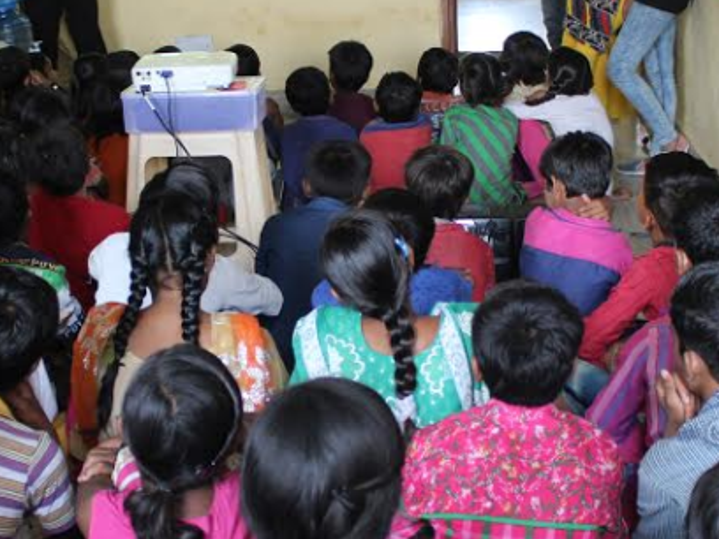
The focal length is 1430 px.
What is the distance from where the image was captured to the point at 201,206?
253 centimetres

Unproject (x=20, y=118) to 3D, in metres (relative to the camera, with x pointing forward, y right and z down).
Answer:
(4.01, -0.96, -0.43)

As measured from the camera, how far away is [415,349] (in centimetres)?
218

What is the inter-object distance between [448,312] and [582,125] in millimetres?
2466

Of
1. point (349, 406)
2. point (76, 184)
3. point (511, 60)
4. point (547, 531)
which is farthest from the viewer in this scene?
point (511, 60)

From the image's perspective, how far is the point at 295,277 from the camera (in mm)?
3189

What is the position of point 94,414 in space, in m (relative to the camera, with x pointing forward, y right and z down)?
(2.50, -0.46, 0.25)

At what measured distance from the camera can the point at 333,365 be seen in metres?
2.20

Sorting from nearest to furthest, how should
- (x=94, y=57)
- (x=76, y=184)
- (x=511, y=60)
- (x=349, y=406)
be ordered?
(x=349, y=406) < (x=76, y=184) < (x=511, y=60) < (x=94, y=57)

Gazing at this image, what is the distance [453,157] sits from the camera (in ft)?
10.3

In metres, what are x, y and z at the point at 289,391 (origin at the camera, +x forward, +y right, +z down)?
(1.38, -0.07, 0.12)

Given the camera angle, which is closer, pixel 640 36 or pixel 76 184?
pixel 76 184

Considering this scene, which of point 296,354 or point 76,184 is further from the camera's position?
point 76,184

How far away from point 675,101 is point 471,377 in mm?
4090

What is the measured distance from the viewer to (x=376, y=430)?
1.35m

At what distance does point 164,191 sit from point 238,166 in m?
1.70

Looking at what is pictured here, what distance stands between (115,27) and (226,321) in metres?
5.06

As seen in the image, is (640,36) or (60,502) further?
(640,36)

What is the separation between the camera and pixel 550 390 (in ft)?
6.08

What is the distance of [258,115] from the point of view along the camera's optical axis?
4.25 metres

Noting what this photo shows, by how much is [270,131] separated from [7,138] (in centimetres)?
150

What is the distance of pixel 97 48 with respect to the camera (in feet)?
22.0

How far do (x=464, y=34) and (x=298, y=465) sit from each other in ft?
28.2
